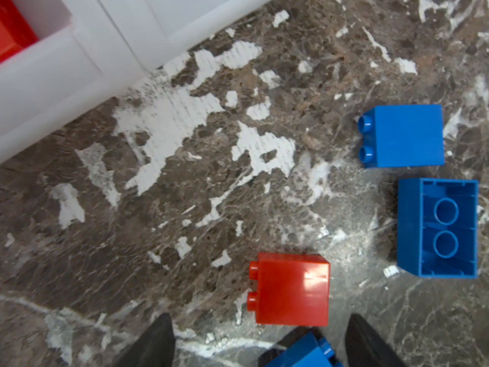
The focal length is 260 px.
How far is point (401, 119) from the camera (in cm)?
14.0
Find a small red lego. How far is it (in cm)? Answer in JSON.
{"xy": [288, 301], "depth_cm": 13.5}
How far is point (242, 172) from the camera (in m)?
0.150
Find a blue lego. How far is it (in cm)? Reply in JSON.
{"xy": [438, 204], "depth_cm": 13.4}
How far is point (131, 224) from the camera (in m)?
0.145
